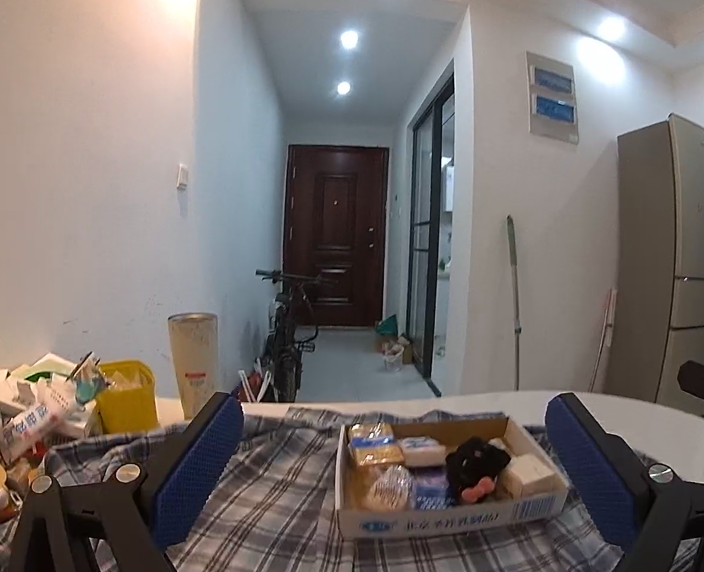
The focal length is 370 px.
| camera range to the yellow pack near 372,446 | 39.9 cm |
| depth of the yellow container near 126,399 | 42.5 cm |
| the tall tumbler near 193,363 vs the black hair scrunchie near 476,461 closest | the black hair scrunchie |
| the shallow cardboard box near 535,511 camera distance | 28.5 cm |
| the blue plaid cloth near 277,541 camera depth | 28.7 cm |
